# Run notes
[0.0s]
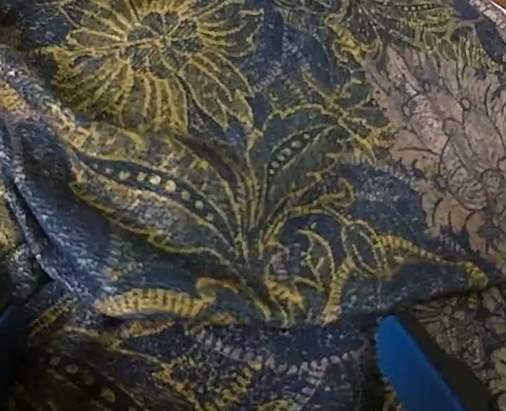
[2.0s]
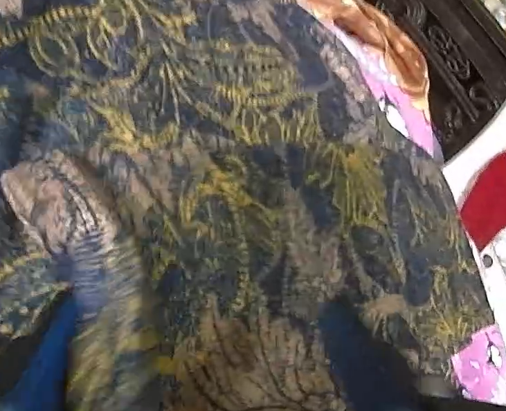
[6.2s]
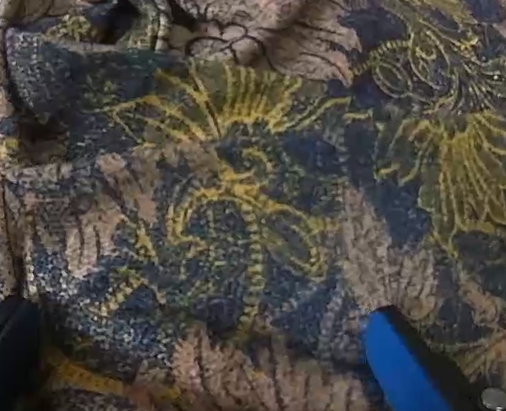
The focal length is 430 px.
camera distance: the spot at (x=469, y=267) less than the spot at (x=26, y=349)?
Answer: No
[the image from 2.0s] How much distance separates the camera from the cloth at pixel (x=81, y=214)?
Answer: 12 centimetres
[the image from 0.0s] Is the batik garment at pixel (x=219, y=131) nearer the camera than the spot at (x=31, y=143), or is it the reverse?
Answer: The spot at (x=31, y=143)
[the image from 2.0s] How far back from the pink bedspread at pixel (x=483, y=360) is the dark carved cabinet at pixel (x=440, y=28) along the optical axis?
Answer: 59 centimetres
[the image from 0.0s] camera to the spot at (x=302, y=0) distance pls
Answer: 19 centimetres
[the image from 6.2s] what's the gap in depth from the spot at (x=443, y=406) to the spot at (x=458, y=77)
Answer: 10 centimetres
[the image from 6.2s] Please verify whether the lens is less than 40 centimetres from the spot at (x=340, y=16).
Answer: Yes
